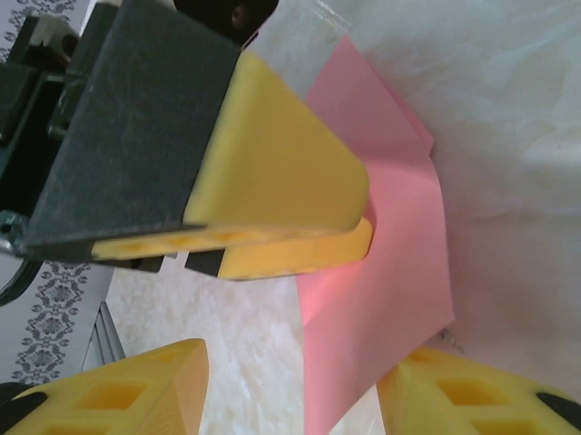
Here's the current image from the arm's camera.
Between point [82, 329] and point [245, 419], the lens is nearest to point [245, 419].
Point [120, 403] lies at roughly 72 mm from the camera.
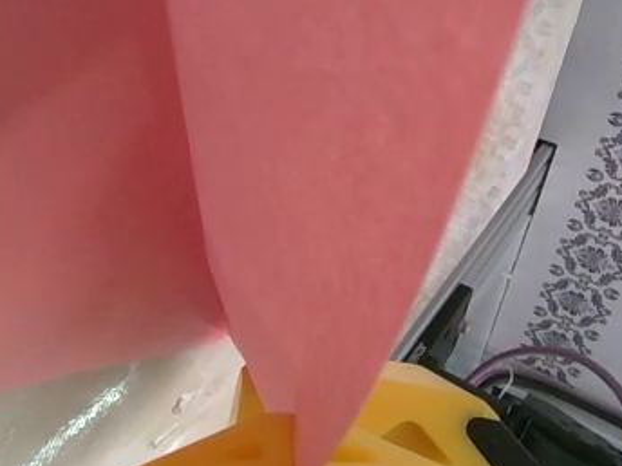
Between point [8, 223] and point [566, 17], the lens is nearest to point [8, 223].
Point [76, 9] lies at roughly 109 mm from the camera.
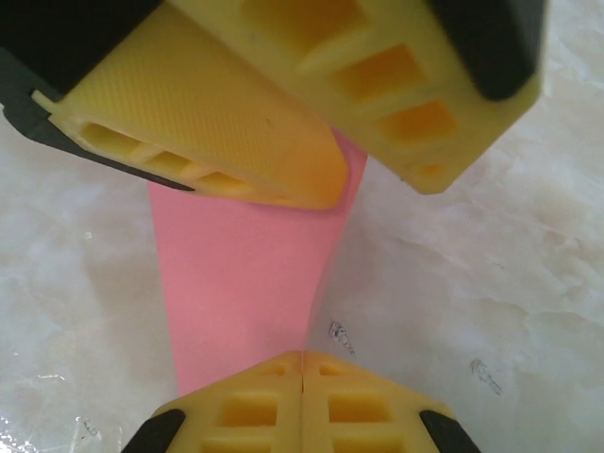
Point [331, 274] lies at roughly 139 mm from the camera.
